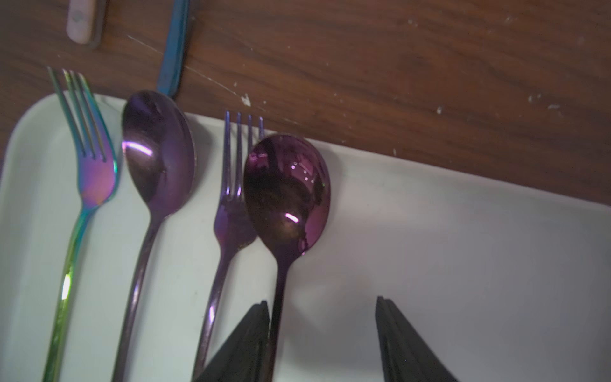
Dragging a cursor across the photo from the right edge to the left edge, which would it pass first, the rainbow fork at (94,172) or the purple fork at (231,212)?
the purple fork
To centre the purple spoon at (157,155) in the next shot, should the wrist yaw right or left?
left
To pass between the purple fork at (231,212) and the rainbow fork at (94,172) without going around either, which side of the rainbow fork at (94,172) should the fingers skim past, left or right?
right
